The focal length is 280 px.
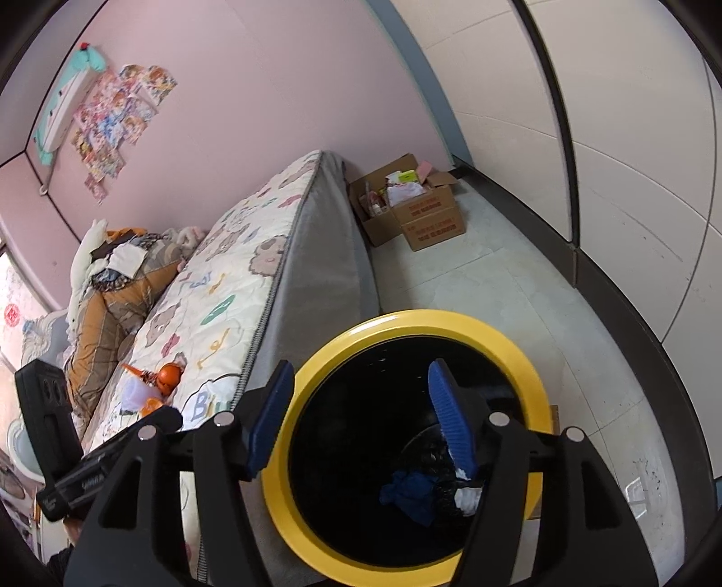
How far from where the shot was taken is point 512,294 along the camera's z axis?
0.87 meters

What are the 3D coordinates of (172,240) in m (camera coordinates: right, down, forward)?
(-1.217, -0.333, 1.445)

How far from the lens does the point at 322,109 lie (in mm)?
1309

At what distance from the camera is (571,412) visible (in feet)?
1.66

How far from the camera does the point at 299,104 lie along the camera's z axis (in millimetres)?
1273

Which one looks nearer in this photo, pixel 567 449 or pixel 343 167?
pixel 567 449

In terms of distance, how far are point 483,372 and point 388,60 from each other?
161.5 cm

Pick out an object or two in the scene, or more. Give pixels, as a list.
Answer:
- headboard (51, 338)

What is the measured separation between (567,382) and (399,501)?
552mm

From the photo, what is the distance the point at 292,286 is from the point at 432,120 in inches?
56.89

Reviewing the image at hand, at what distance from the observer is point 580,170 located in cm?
43.1

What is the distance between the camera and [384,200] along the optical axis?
148.6 cm

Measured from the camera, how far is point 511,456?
2.40 inches

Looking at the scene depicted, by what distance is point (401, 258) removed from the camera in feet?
4.31

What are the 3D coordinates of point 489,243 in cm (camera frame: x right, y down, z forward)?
(54.7, -21.5, 109.2)

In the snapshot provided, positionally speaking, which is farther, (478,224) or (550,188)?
(478,224)

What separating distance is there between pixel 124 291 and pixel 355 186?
4.811 feet

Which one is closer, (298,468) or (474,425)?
(474,425)
